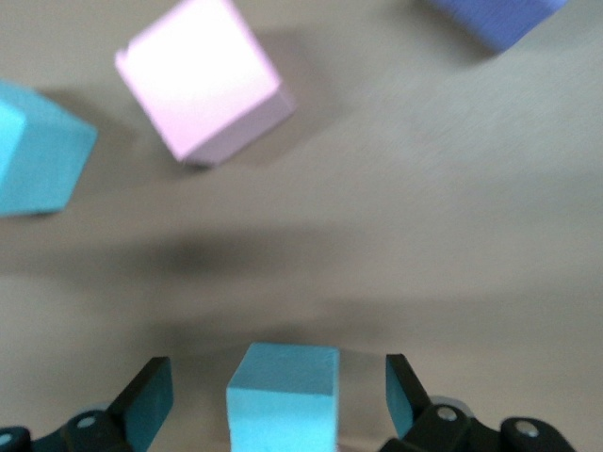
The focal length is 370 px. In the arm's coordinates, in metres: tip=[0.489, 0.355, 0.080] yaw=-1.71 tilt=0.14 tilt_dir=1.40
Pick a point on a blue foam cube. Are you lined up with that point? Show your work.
Blue foam cube: pixel (499, 23)
Where the gripper would land: (303, 302)
Gap right in the picture ≈ 0.107 m
Gap up in the picture ≈ 0.160 m
Picture right, in the arm's axes = (cos(yaw), sin(yaw)) = (cos(-1.71), sin(-1.71)) = (-0.139, -0.990)
Picture up, in the arm's axes = (-sin(yaw), cos(yaw)) = (0.990, -0.139)
Move = gap right * picture right + gap up * picture up = 0.107 * (-0.139, -0.990) + 0.160 * (0.990, -0.139) = (0.144, -0.128) m
New position = tip + move = (0.489, 0.355) + (0.144, -0.128) = (0.633, 0.227) m
Length of the move = sqrt(0.144^2 + (-0.128)^2) = 0.193 m
Lined up (within 0.02 m)? 0.193 >= 0.02, so no
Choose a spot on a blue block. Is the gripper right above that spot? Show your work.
Blue block: pixel (284, 386)
Where the gripper would land: (303, 302)
Gap right in the picture ≈ -0.005 m
Gap up in the picture ≈ -0.030 m
Picture right, in the arm's axes = (cos(yaw), sin(yaw)) = (cos(-1.71), sin(-1.71)) = (-0.139, -0.990)
Picture up, in the arm's axes = (-sin(yaw), cos(yaw)) = (0.990, -0.139)
Move = gap right * picture right + gap up * picture up = -0.005 * (-0.139, -0.990) + (-0.030) * (0.990, -0.139) = (-0.029, 0.009) m
New position = tip + move = (0.489, 0.355) + (-0.029, 0.009) = (0.460, 0.364) m
Length of the move = sqrt((-0.029)^2 + 0.009^2) = 0.030 m
Lined up (within 0.02 m)? 0.030 >= 0.02, so no
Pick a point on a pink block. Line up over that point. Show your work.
Pink block: pixel (198, 71)
Where the gripper would land: (303, 302)
Gap right in the picture ≈ -0.042 m
Gap up in the picture ≈ 0.133 m
Picture right, in the arm's axes = (cos(yaw), sin(yaw)) = (cos(-1.71), sin(-1.71)) = (-0.139, -0.990)
Picture up, in the arm's axes = (-sin(yaw), cos(yaw)) = (0.990, -0.139)
Move = gap right * picture right + gap up * picture up = -0.042 * (-0.139, -0.990) + 0.133 * (0.990, -0.139) = (0.138, 0.023) m
New position = tip + move = (0.489, 0.355) + (0.138, 0.023) = (0.627, 0.378) m
Length of the move = sqrt(0.138^2 + 0.023^2) = 0.140 m
Already lined up (within 0.02 m)? 0.140 >= 0.02, so no
